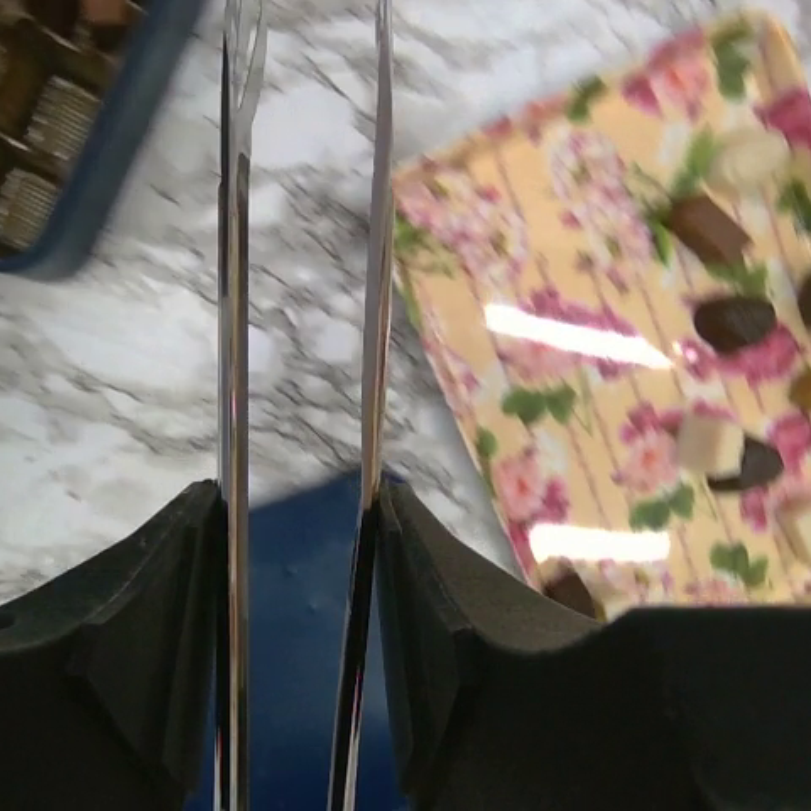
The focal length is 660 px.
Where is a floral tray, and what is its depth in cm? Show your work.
Location: (551, 294)
Opposite edges: (456, 419), (797, 308)
Size in the image = sqrt((797 - 456)^2 + (419 - 308)^2) = 359 px
Actual size ≈ 18.4 cm
Distance from the camera = focal length * actual size / size in the image = 660 * 18.4 / 359 = 33.8 cm
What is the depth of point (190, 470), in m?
0.317
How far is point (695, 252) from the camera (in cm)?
31.8
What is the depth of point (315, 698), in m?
0.335
